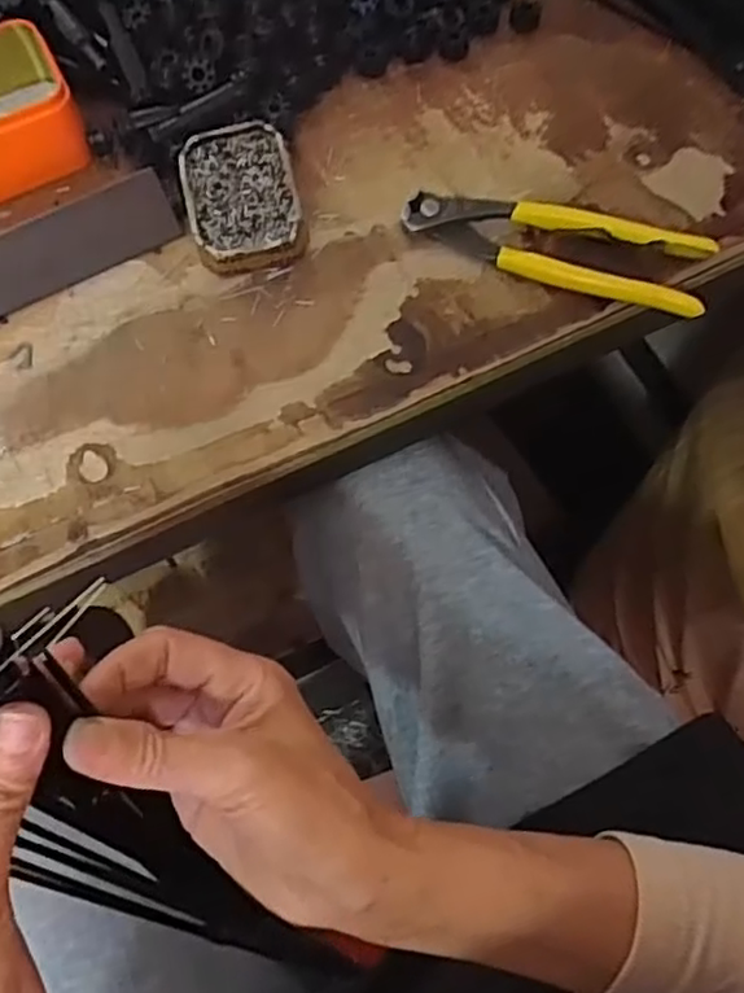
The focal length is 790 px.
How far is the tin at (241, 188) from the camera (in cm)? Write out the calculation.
Edges: (227, 126), (257, 269)
Real size parallel to the image plane: about 8.3 cm
Apparent size = sqrt((257 - 227)^2 + (269 - 126)^2) = 146 px
Distance from the camera = focal length * real size / apparent size = 790 * 8.3 / 146 = 44.9 cm
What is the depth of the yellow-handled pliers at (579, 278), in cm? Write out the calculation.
Edges: (403, 227), (695, 296)
Real size parallel to the image plane: about 16.3 cm
Apparent size = sqrt((695 - 403)^2 + (296 - 227)^2) = 300 px
Distance from the camera = focal length * real size / apparent size = 790 * 16.3 / 300 = 42.9 cm
